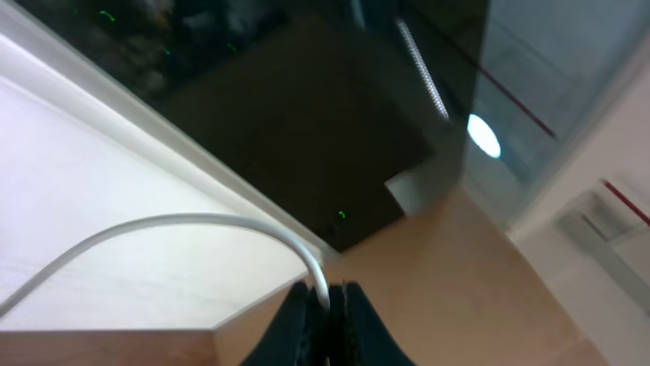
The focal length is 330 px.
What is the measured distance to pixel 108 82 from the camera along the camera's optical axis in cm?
29.7

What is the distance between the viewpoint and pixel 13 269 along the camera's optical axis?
0.365m

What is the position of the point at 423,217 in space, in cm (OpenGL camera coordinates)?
(24.0, -8.5, -83.3)

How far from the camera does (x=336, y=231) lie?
0.907m

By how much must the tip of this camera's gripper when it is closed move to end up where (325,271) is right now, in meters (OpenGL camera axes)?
(-0.005, -0.197, -0.764)

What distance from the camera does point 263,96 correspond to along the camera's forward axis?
1.038m

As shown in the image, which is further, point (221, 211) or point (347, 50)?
point (347, 50)

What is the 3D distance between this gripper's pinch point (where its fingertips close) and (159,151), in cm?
31.7

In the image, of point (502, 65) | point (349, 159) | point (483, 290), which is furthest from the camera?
point (502, 65)

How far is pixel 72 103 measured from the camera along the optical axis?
26.6cm

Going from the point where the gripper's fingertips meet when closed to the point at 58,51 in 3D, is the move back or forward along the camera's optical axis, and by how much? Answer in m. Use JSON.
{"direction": "forward", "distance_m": 0.159}

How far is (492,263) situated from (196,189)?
64.2 centimetres

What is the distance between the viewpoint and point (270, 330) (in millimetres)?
65

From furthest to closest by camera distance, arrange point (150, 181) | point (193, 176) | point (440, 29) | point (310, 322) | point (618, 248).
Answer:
point (618, 248), point (440, 29), point (193, 176), point (150, 181), point (310, 322)

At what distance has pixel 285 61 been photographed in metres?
1.038

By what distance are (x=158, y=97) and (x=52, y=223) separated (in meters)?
0.854

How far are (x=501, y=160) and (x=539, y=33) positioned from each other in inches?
29.08

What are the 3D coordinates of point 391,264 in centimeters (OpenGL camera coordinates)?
(15.6, -20.0, -80.9)

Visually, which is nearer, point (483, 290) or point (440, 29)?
point (483, 290)

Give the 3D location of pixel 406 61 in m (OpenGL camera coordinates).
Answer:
(0.268, 0.413, -1.118)

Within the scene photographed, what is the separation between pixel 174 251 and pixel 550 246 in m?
3.267

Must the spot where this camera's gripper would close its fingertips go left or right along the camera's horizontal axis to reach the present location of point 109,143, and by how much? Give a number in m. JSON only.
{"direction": "left", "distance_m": 0.206}

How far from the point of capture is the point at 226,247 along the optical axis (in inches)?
22.75

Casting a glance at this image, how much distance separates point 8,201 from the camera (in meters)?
0.300

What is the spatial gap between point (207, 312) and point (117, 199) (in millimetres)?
512

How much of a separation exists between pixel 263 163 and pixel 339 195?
279 mm

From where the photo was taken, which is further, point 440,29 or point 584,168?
point 584,168
